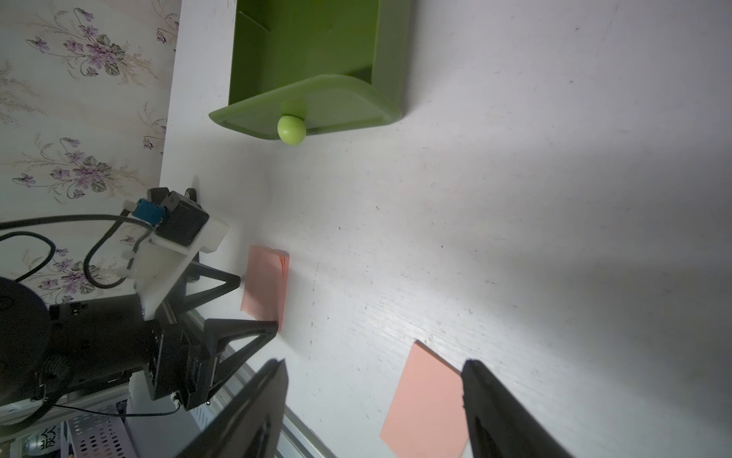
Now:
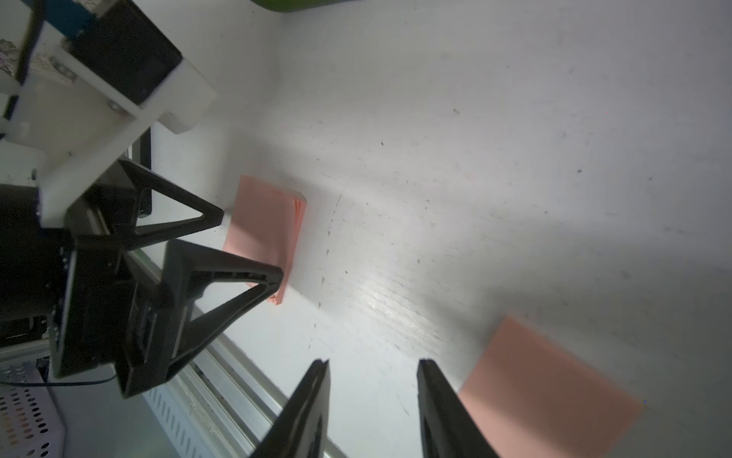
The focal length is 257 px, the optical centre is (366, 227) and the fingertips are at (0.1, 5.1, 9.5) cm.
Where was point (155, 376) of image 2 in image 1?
[201, 397]
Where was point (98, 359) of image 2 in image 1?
[172, 389]
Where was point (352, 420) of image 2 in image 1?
[336, 426]
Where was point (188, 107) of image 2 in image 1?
[213, 240]
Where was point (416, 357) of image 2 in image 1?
[369, 375]
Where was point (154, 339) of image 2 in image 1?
[200, 377]
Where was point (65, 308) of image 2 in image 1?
[158, 362]
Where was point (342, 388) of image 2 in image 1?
[328, 401]
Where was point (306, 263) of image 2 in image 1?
[298, 310]
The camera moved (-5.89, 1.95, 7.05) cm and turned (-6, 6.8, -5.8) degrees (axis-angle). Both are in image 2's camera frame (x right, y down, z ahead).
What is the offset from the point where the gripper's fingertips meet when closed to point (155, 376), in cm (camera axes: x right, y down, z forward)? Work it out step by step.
Same point in image 1: (201, 397)
Lens distortion: small, but non-square pixels can throw off triangulation
Depth by eye ~ 11.8 cm
Right of the camera ~ -9.8 cm
Down from the camera ~ 6.4 cm
Offset = (right, down, depth) - fingertips = (-9.8, 6.4, 11.8) - (0.1, 5.1, 9.5) = (-9.9, 1.3, 2.3) cm
If I closed now, would that point be between the fingertips? no
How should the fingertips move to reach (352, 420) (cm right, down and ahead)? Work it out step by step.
Same point in image 1: (336, 426)
Lens distortion: small
Corrected for the turn = (336, 426) rotated by (6, -6.8, 5.8) degrees = (290, 385)
Shift in x = 290 - 352 = -62 px
Pixels from centre = 290 - 366 = -76 px
Depth = (focal length * move right - pixels from centre * move ahead) / shift = (257 * (-5.89) - (-76) * 7.05) / (-62) = (-1513.73 - (-535.8)) / (-62) = -977.93 / (-62) = 15.8 cm
Right of the camera ~ -0.9 cm
Down from the camera ~ 11.1 cm
Offset = (right, down, depth) - fingertips = (-0.9, 11.1, 15.8) - (0.1, 5.1, 9.5) = (-1.0, 6.0, 6.3) cm
If I closed now, would that point be between the fingertips? no
